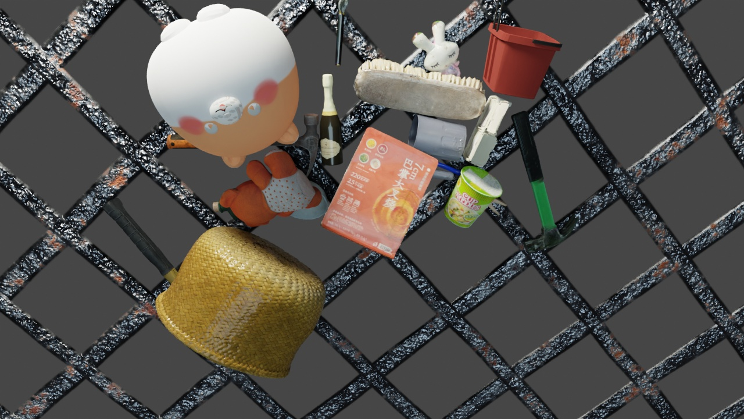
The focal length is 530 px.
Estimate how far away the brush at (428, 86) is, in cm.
107.9
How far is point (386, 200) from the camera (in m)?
1.03
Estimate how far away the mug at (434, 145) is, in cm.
111.2
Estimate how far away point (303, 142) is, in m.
1.10
